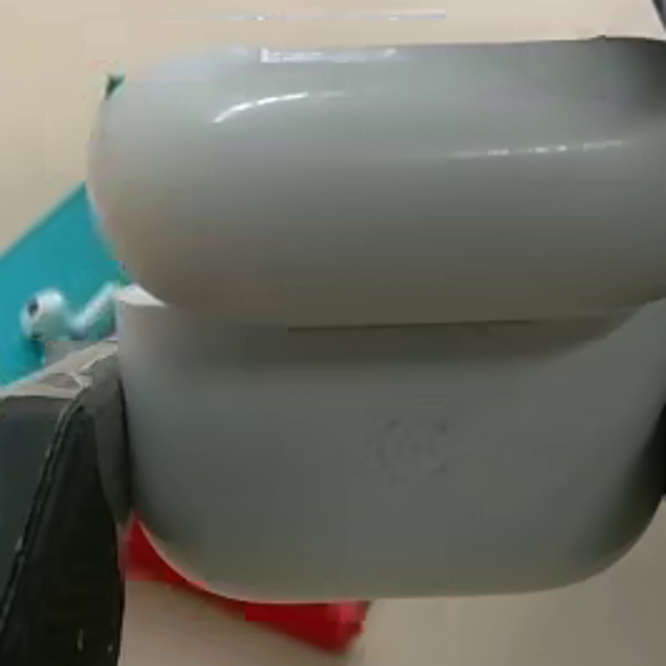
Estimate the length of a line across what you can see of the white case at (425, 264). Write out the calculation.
Actual size ≈ 4.8 cm
Endpoints: (416, 46), (439, 593)
Size in pixels = √((439 − 416)² + (593 − 46)²) = 547 px
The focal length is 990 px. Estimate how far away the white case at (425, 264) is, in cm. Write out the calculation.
Depth = focal length × actual size ÷ size in pixels = 990 × 4.8 ÷ 547 = 8.7 cm
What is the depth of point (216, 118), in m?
0.07
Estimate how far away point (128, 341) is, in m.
0.09
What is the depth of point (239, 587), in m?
0.09
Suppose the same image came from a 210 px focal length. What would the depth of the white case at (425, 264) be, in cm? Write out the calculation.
Depth = focal length × actual size ÷ size in pixels = 210 × 4.8 ÷ 547 = 1.8 cm
